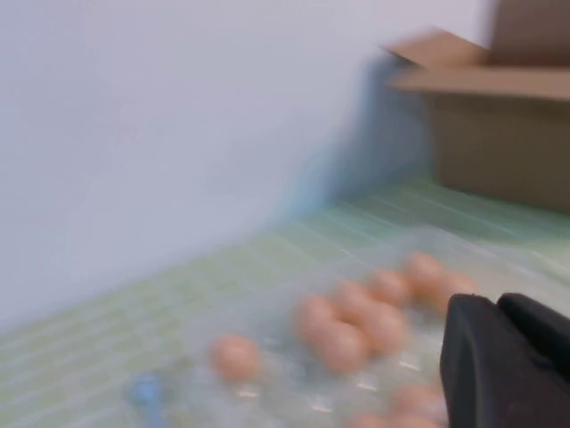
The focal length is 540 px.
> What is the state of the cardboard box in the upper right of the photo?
The cardboard box is open, with a flap folded outward.
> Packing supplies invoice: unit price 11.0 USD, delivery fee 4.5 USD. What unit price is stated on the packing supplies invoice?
The stated unit price is 11.0 USD.
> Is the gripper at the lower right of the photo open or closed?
The gripper appears to be closed, with its dark fingers next to each other.
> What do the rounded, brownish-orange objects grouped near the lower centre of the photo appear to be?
Brown eggs
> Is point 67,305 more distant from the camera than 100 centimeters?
No
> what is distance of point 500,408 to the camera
~7 centimeters
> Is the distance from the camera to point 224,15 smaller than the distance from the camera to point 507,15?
Yes
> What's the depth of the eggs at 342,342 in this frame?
~49 centimeters
